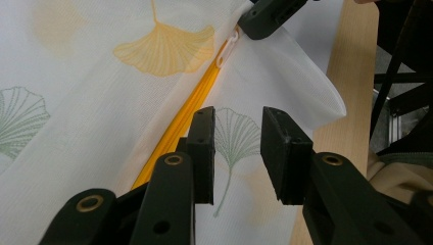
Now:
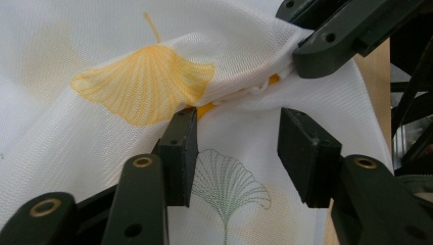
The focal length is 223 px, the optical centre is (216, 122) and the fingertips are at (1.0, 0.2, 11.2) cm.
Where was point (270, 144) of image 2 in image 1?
[260, 100]
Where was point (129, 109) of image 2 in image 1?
[155, 68]
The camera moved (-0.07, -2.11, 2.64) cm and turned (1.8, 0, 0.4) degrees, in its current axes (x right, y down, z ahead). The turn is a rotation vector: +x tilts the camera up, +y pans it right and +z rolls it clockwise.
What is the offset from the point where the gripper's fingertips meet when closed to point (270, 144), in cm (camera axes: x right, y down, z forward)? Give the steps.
Same point in image 1: (260, 100)
Lens distortion: small
With the camera's turn undone = (260, 100) rotated by (-1.8, 0, -0.4) degrees = (260, 107)
Shift in y = 107 - 144 = -37 px
Pixels from centre = 107 - 122 = -15 px
Depth = (focal length · move down - pixels from centre · move ahead) / shift = (223 · (-2.11) - (-15) · 2.64) / (-37) = (-470.53 - (-39.6)) / (-37) = -430.93 / (-37) = 11.6 cm
Right of the camera = (x - centre x) · depth / focal length = (270 - 216) · 11.6 / 223 = 2.8 cm
Down from the camera = (y - centre y) · depth / focal length = (144 - 122) · 11.6 / 223 = 1.1 cm
Offset = (right, down, depth) - fingertips = (2.8, 1.1, 11.6) - (1.0, 0.2, 11.2) = (1.8, 0.9, 0.4) cm
Between the fingers? maybe
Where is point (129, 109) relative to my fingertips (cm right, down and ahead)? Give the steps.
Same point in image 1: (155, 68)
Lens distortion: small
With the camera's turn undone = (155, 68) rotated by (-1.8, 0, -0.4) degrees = (155, 76)
Shift in y = 76 - 109 = -33 px
Pixels from centre = 76 - 122 = -46 px
Depth = (focal length · move down - pixels from centre · move ahead) / shift = (223 · (-2.11) - (-46) · 2.64) / (-33) = (-470.53 - (-121.44)) / (-33) = -349.09 / (-33) = 10.6 cm
Right of the camera = (x - centre x) · depth / focal length = (129 - 216) · 10.6 / 223 = -4.1 cm
Down from the camera = (y - centre y) · depth / focal length = (109 - 122) · 10.6 / 223 = -0.6 cm
Offset = (right, down, depth) - fingertips = (-4.1, -0.6, 10.6) - (1.0, 0.2, 11.2) = (-5.1, -0.8, -0.6) cm
Between the fingers? no
